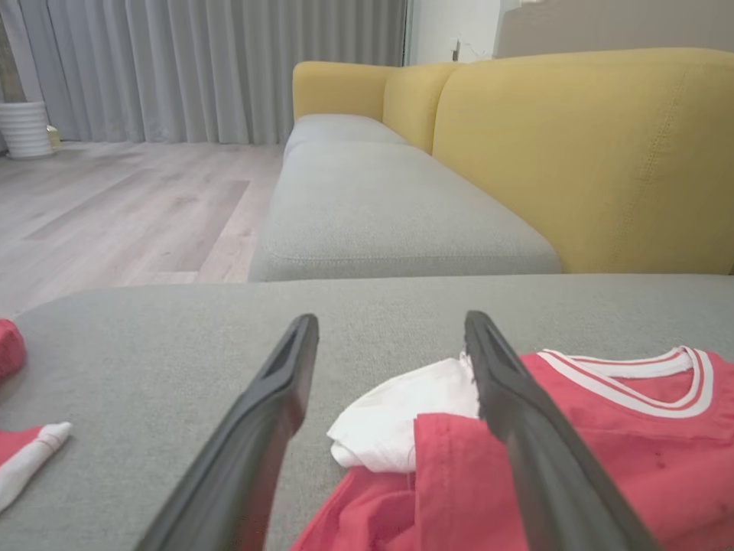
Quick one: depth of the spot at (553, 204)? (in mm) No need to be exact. Depth: 758 mm.
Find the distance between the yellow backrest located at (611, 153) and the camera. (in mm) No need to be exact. Roughly 613 mm.
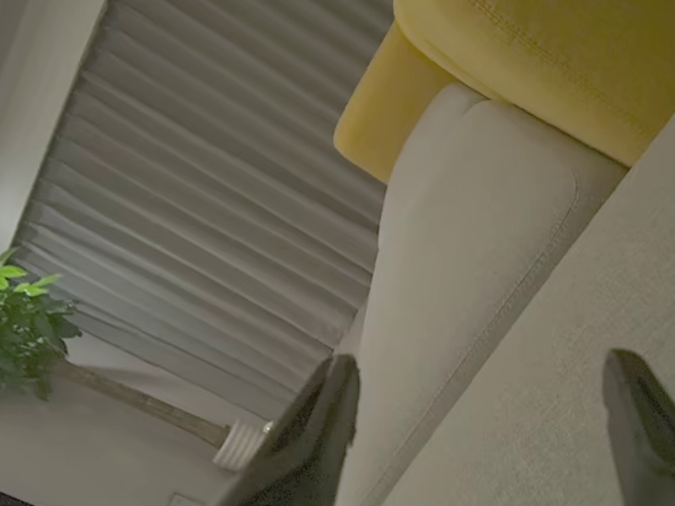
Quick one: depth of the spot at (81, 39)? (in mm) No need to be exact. Depth: 3884 mm.
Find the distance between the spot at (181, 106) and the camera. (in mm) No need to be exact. Roughly 3984 mm.
